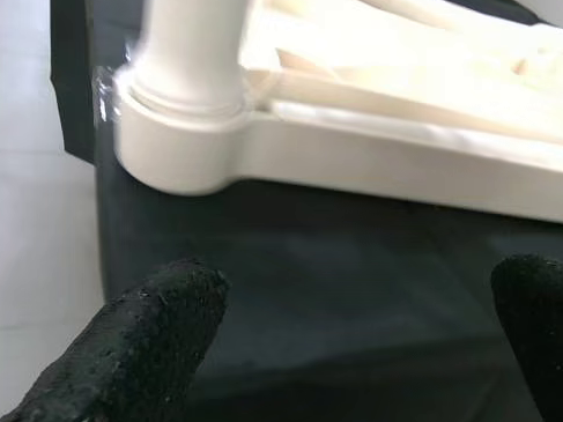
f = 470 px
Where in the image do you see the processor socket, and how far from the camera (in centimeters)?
not in the image
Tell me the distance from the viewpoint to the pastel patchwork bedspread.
not in frame
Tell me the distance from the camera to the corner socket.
about 22.2 cm
